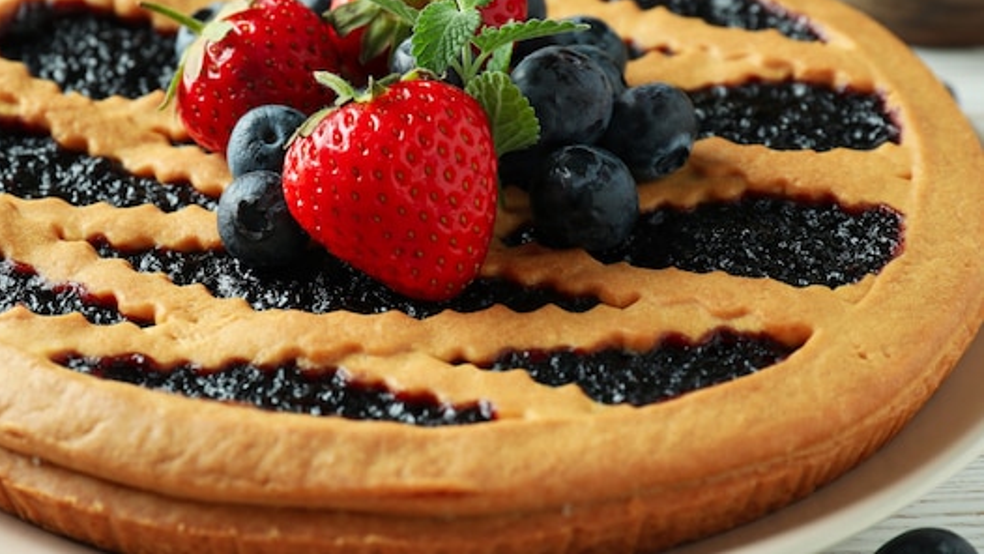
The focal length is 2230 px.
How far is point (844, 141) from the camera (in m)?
0.408
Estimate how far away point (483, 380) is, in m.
0.346
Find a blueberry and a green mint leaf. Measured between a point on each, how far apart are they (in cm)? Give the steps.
Blueberry: at (580, 38), depth ≈ 39.3 cm
Green mint leaf: at (522, 32), depth ≈ 36.0 cm
Difference across the image ≈ 1.2 cm
Depth difference = 39.3 - 36.0 = 3.3 cm
Total distance = √(difference across the image² + depth difference²) = √(1.2² + 3.3²) = 3.5 cm
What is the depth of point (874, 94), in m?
0.422
